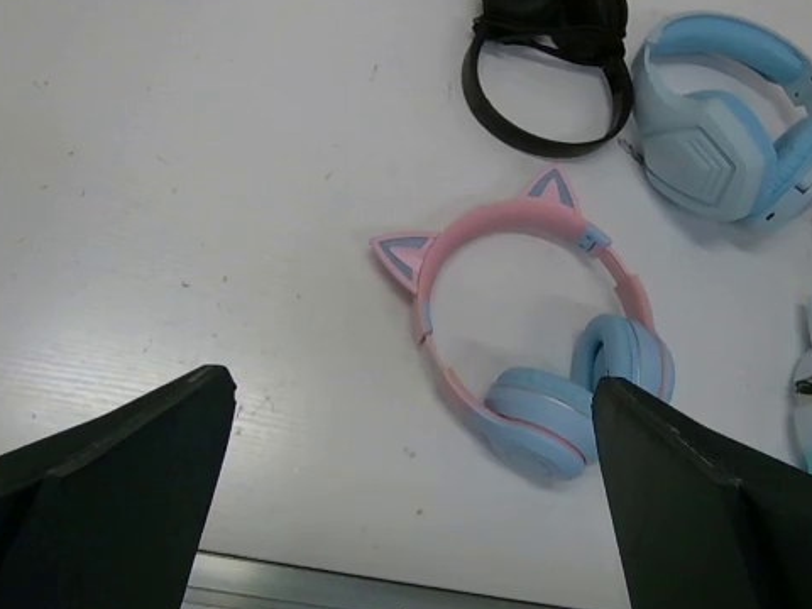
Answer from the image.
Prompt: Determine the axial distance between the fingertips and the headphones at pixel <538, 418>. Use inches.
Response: 5.3 in

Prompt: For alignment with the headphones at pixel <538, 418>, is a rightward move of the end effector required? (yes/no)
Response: yes

